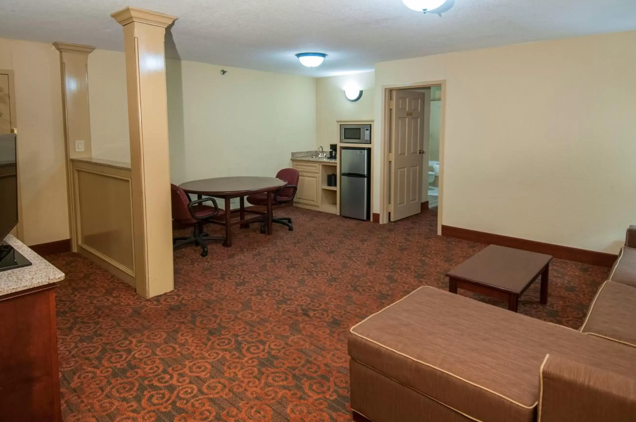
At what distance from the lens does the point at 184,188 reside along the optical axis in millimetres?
5159

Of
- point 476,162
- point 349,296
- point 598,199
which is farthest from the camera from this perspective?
point 476,162

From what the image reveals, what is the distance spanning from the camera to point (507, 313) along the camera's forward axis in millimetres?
2240

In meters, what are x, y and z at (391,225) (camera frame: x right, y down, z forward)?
(1.07, 0.20, 6.36)

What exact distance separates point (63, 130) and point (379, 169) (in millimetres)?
4038

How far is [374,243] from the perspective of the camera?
5.38m

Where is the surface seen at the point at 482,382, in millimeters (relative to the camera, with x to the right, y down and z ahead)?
(617, 644, 1652)

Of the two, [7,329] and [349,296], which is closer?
[7,329]

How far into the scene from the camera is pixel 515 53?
15.9 ft

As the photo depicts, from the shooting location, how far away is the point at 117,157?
526cm

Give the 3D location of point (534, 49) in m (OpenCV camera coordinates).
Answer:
(2.33, -1.73, 4.69)

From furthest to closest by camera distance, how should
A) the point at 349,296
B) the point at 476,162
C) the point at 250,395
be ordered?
the point at 476,162, the point at 349,296, the point at 250,395

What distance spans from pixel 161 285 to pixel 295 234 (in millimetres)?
2302

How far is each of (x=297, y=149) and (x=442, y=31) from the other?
401 cm

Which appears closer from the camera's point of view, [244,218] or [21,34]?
[21,34]

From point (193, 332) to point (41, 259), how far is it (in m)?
1.30

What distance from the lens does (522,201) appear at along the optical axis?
5.01 meters

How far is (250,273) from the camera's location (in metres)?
4.28

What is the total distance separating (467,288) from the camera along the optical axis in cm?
309

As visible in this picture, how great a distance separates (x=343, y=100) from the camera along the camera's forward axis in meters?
7.57

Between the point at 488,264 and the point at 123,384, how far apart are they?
2637 millimetres

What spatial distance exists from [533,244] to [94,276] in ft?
15.3

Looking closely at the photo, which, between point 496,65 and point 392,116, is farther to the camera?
point 392,116
